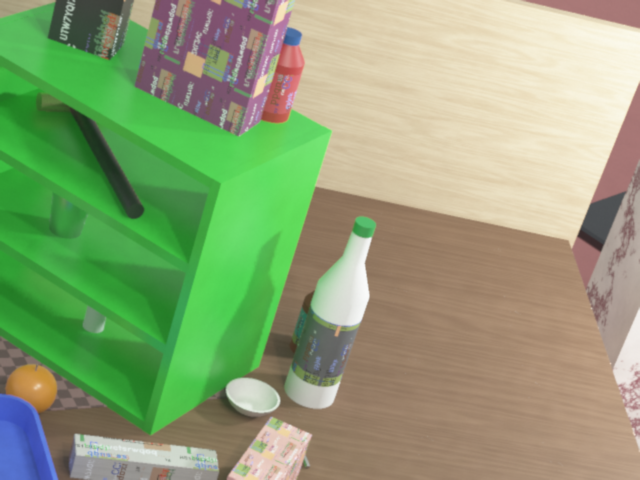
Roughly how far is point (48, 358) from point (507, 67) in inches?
40.38

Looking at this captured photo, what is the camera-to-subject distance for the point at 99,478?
2348mm

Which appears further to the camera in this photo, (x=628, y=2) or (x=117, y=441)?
(x=628, y=2)

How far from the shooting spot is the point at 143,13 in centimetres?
301.2

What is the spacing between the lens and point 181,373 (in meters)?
2.447

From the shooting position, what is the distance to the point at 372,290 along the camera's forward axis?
2.951 meters

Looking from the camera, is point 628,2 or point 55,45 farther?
point 628,2

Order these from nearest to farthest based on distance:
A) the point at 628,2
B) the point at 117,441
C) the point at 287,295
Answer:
the point at 117,441 → the point at 287,295 → the point at 628,2

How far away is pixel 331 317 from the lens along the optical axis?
254.2cm

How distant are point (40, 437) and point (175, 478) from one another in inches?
7.33

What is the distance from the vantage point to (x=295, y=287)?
289.4 cm

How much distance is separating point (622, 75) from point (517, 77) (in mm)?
184

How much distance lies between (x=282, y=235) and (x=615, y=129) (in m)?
0.905

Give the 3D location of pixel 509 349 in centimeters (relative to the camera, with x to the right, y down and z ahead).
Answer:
(30.8, 17.8, 291.0)

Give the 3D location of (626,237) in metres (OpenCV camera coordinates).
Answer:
(0.580, -0.005, 3.390)

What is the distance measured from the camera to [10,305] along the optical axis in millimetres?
2609

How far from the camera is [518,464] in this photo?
264.1 cm

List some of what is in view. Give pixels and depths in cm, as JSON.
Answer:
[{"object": "bowl", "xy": [252, 397], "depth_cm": 259.3}, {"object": "hammer", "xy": [99, 153], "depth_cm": 247.6}]
